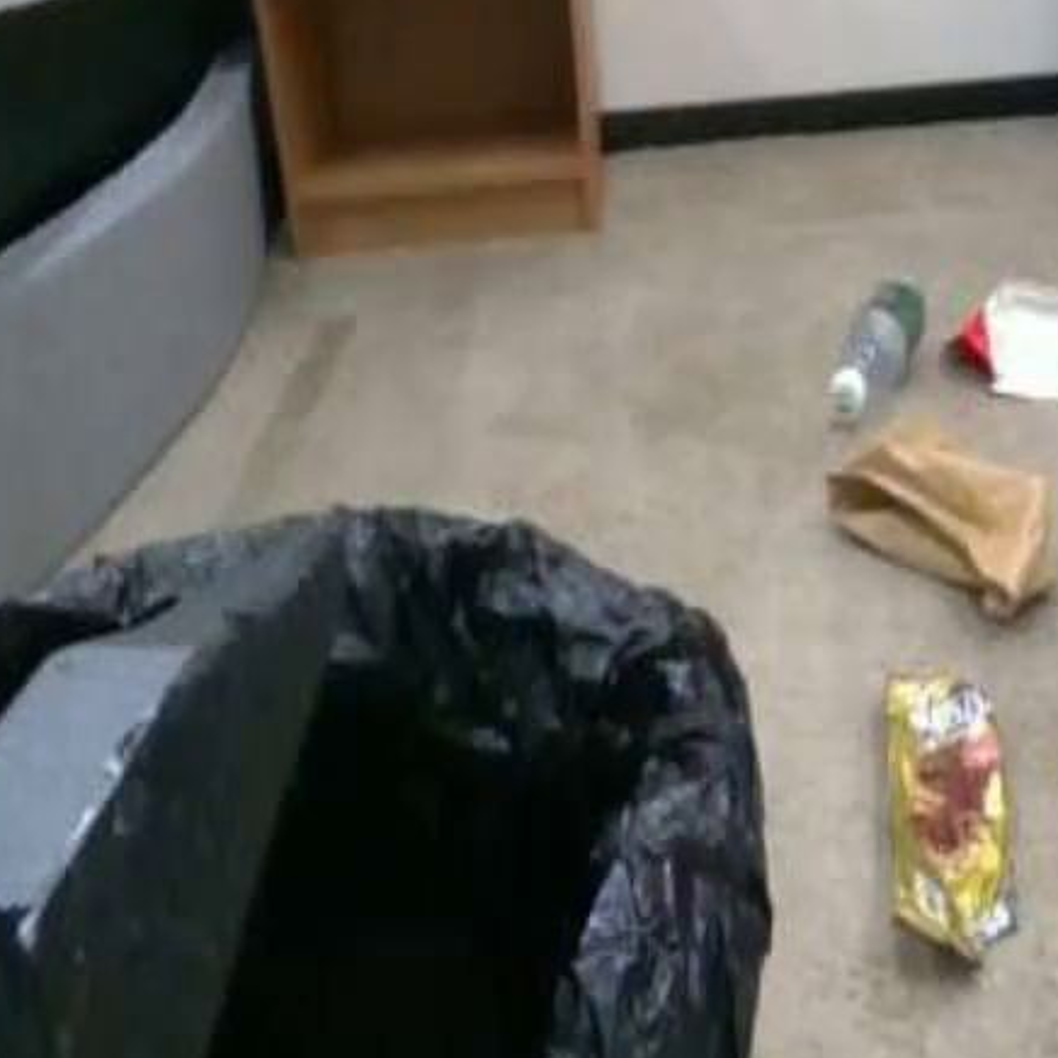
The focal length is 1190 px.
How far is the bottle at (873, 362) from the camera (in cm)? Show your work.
Physical size ≈ 13.9 cm
Edges: (850, 425), (904, 284)
Apparent size = √((904 - 850)² + (425 - 284)²) = 151 px
Depth = focal length × physical size / apparent size = 1190 × 13.9 / 151 = 109.5 cm
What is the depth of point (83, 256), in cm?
100.4
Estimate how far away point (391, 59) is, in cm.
169.1
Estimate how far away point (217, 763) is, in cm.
10.8
